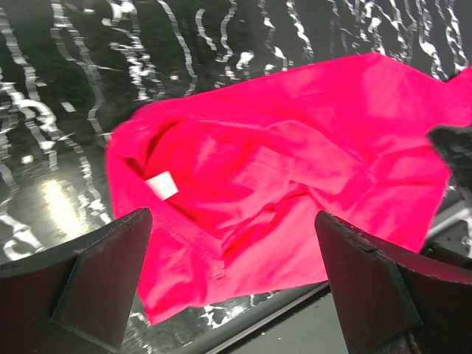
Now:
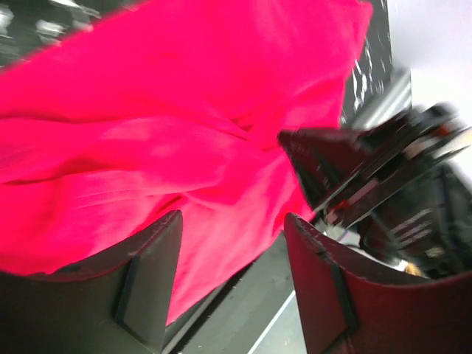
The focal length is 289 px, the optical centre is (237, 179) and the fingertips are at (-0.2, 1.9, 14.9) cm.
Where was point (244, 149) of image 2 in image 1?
[363, 172]
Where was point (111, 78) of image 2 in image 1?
[290, 99]
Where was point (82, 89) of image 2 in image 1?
[273, 100]
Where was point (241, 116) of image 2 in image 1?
[365, 150]
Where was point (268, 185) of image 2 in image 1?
[373, 215]
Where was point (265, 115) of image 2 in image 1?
[383, 155]
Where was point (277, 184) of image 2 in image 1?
[381, 216]
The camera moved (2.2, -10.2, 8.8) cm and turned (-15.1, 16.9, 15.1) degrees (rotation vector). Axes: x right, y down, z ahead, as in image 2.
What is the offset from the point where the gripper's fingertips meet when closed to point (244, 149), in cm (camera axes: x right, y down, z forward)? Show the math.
Match in image 1: (363, 172)
Lens distortion: small
With the camera's turn undone = (363, 172) rotated by (15.1, -16.9, -15.1) degrees = (259, 76)
Disparity in y = 76 - 149 = -73 px
Pixels from centre = 76 - 179 = -103 px
Depth = (focal length * move down - pixels from centre * move ahead) / disparity = (289 * (-10.2) - (-103) * 8.8) / (-73) = (-2947.8 - (-906.4)) / (-73) = -2041.4 / (-73) = 28.0 cm
Right of the camera = (x - centre x) * depth / focal length = (244 - 237) * 28.0 / 289 = 0.7 cm
Down from the camera = (y - centre y) * depth / focal length = (149 - 179) * 28.0 / 289 = -2.9 cm
From the fingertips = (right, down, depth) - fingertips = (0.7, -2.9, 28.0) - (-0.2, 1.9, 14.9) = (0.9, -4.8, 13.1) cm
Between the fingers? no
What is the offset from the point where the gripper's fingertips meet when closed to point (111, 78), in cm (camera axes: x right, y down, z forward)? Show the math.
Match in image 1: (290, 99)
Lens distortion: small
With the camera's turn undone = (290, 99) rotated by (15.1, -16.9, -15.1) degrees = (169, 8)
Disparity in y = 8 - 78 = -70 px
Pixels from centre = 8 - 179 = -171 px
Depth = (focal length * move down - pixels from centre * move ahead) / disparity = (289 * (-10.2) - (-171) * 8.8) / (-70) = (-2947.8 - (-1504.8)) / (-70) = -1443 / (-70) = 20.6 cm
Right of the camera = (x - centre x) * depth / focal length = (111 - 237) * 20.6 / 289 = -9.0 cm
Down from the camera = (y - centre y) * depth / focal length = (78 - 179) * 20.6 / 289 = -7.2 cm
From the fingertips = (right, down, depth) - fingertips = (-9.0, -7.2, 20.6) - (-0.2, 1.9, 14.9) = (-8.8, -9.1, 5.7) cm
Between the fingers? no
